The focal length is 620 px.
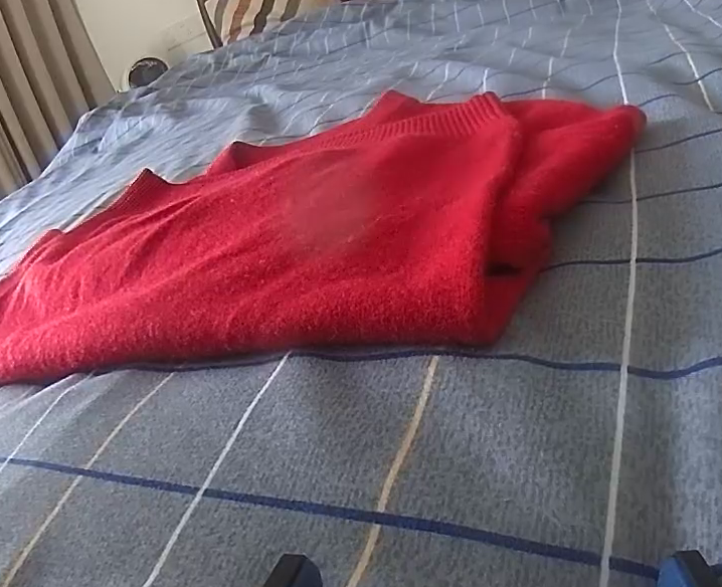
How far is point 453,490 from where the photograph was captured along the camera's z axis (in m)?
0.120

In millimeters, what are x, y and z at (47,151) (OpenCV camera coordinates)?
(-1293, -619, 2257)

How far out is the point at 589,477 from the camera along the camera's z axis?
0.360ft

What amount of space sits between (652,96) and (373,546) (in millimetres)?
275

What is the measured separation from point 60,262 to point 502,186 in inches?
9.43

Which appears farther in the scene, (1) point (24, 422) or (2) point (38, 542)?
(1) point (24, 422)

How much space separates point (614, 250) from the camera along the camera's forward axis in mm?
183

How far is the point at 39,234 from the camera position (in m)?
0.593

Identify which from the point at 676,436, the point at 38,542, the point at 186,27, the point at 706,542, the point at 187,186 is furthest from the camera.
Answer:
the point at 186,27

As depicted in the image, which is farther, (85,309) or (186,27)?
(186,27)

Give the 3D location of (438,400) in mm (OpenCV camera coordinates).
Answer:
(19, 26, 146)

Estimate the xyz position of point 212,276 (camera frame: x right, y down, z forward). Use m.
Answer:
(-0.052, -0.007, 0.213)

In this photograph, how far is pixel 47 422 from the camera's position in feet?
0.674

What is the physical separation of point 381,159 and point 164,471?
164 mm

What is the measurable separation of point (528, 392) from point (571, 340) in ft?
0.072

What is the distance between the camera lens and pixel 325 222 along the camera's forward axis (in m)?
0.221

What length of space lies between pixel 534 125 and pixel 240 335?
183mm

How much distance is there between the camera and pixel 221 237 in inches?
9.57

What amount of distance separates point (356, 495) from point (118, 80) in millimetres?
2782

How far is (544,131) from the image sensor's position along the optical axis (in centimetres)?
26.5

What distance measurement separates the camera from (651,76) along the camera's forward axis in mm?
320

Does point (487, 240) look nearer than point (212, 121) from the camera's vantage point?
Yes

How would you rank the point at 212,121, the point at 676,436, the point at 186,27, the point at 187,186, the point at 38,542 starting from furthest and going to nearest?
1. the point at 186,27
2. the point at 212,121
3. the point at 187,186
4. the point at 38,542
5. the point at 676,436
